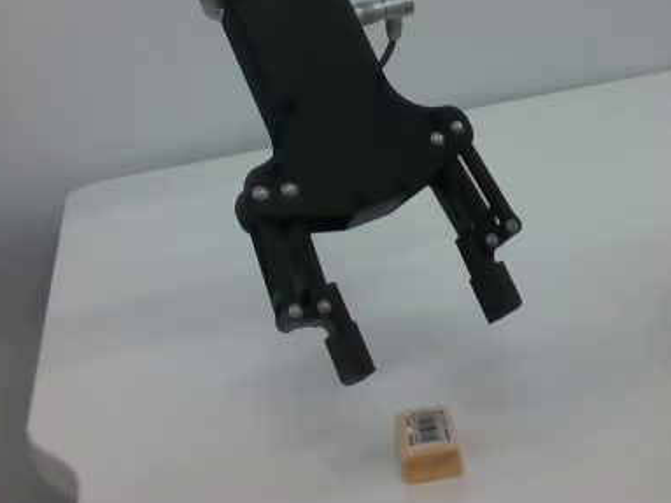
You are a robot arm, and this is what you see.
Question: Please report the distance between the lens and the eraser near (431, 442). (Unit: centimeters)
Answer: 40.7 cm.

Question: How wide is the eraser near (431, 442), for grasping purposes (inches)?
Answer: 0.9 in.

